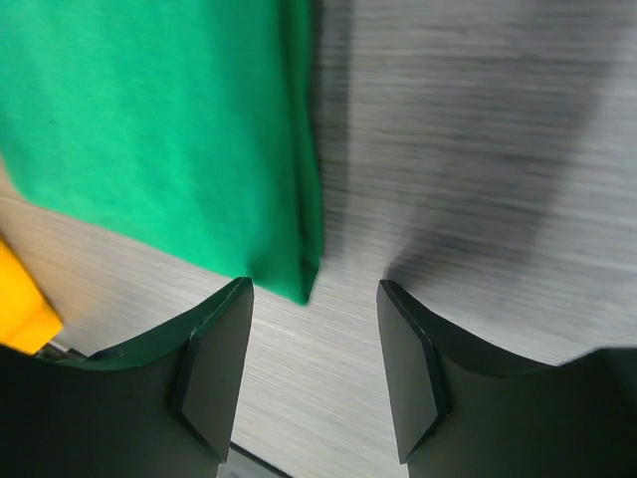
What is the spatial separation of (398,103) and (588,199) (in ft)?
0.181

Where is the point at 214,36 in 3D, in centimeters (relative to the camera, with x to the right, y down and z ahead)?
(-2.9, -5.5, 10.5)

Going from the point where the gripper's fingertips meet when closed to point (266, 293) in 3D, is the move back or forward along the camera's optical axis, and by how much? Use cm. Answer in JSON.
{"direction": "forward", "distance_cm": 4.5}

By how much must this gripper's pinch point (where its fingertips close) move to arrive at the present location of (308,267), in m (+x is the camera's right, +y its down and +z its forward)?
(-0.002, -0.007, 0.004)

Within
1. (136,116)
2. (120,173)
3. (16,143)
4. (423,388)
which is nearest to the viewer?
(423,388)

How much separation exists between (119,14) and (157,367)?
11.0 cm

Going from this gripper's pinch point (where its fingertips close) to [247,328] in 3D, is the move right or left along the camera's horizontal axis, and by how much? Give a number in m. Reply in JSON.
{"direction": "left", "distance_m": 0.023}

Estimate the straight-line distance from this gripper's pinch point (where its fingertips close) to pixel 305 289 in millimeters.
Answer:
8

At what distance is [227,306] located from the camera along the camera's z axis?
109 mm

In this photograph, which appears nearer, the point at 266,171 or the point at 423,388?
the point at 423,388

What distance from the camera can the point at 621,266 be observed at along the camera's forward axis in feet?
0.338

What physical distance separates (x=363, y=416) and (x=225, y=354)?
138mm

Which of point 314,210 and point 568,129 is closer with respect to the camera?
point 568,129

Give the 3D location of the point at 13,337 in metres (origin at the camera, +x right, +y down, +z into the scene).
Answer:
(-0.292, 0.094, 0.367)

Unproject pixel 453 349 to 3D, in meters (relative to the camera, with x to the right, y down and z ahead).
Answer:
(0.027, 0.023, 0.079)

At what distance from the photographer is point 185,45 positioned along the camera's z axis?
11.1cm

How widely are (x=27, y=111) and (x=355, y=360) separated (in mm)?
190

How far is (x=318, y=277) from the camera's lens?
0.548 ft

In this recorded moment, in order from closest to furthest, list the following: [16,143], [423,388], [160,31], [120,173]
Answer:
[423,388]
[160,31]
[120,173]
[16,143]

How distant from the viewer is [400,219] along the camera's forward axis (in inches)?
5.11

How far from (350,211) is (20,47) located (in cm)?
14.6

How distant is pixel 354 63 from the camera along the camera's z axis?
0.355 ft

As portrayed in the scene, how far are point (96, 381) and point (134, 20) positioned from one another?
11.1 centimetres

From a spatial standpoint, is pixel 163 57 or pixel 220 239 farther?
pixel 220 239

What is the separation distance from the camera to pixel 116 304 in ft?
1.008

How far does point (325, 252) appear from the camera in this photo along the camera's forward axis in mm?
156

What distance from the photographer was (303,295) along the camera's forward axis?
155 mm
